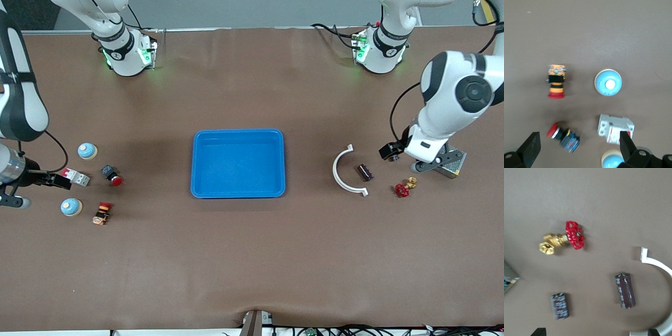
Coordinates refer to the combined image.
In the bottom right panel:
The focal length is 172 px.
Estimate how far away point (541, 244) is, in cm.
29.7
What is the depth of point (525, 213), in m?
0.324
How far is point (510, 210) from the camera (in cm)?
32.4
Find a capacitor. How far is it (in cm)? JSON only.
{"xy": [625, 290], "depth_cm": 32.2}
